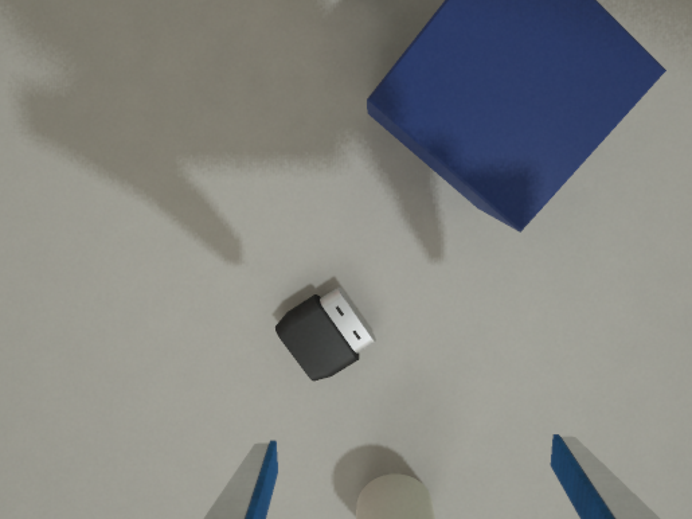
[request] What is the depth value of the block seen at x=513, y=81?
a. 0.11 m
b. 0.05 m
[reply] a. 0.11 m
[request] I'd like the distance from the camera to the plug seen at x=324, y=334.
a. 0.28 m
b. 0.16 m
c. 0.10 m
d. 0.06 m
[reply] b. 0.16 m
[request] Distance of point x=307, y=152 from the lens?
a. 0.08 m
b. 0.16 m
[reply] b. 0.16 m
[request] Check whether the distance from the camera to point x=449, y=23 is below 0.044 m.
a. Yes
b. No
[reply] b. No
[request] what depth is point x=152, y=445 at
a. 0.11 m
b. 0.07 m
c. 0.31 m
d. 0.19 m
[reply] d. 0.19 m
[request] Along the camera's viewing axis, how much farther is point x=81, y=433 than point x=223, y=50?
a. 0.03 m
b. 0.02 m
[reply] a. 0.03 m
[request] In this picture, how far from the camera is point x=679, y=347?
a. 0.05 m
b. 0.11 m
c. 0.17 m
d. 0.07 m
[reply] c. 0.17 m
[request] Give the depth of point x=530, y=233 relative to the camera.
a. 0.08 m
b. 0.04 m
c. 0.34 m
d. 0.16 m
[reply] d. 0.16 m
